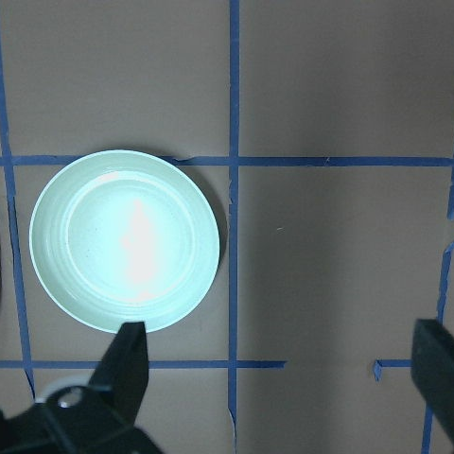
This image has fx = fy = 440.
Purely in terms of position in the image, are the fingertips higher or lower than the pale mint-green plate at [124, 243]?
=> lower
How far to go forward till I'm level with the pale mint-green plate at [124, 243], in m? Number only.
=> 0.308
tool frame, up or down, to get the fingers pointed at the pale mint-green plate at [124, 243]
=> down
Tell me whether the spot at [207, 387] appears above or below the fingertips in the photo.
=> below
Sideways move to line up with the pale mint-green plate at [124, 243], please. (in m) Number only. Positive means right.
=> -0.149
